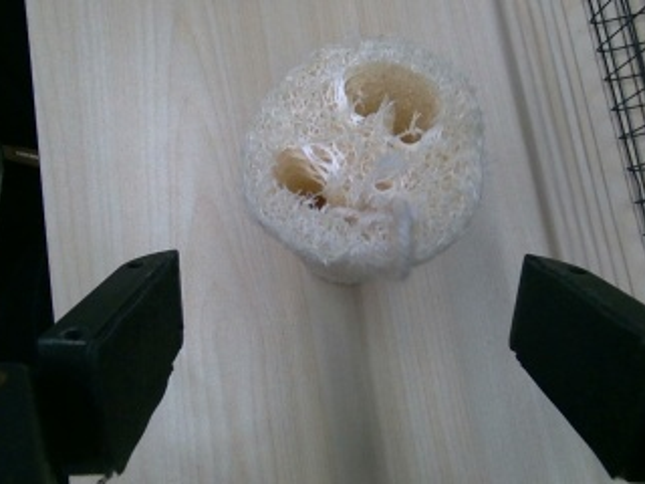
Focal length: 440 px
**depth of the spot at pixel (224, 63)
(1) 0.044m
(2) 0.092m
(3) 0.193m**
(3) 0.193m

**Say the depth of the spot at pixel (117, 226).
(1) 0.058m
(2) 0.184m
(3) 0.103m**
(2) 0.184m

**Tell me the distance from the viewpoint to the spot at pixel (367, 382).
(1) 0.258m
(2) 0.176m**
(2) 0.176m

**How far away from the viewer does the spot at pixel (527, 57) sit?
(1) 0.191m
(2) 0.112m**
(1) 0.191m

